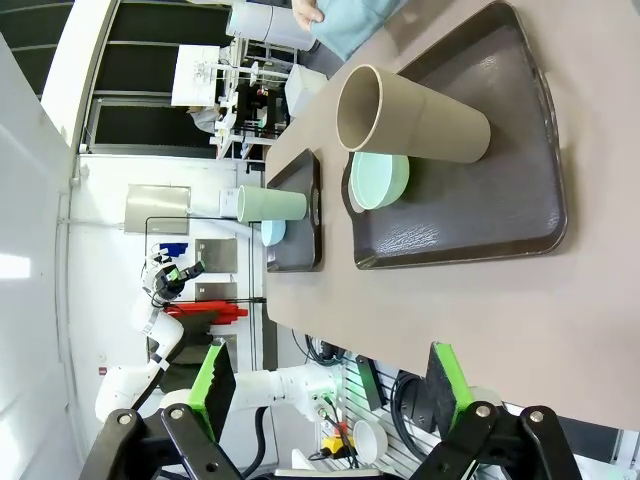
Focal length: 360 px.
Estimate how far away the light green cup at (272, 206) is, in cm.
84.0
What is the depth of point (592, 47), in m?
0.237
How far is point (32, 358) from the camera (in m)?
2.267
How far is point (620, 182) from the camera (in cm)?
23.4
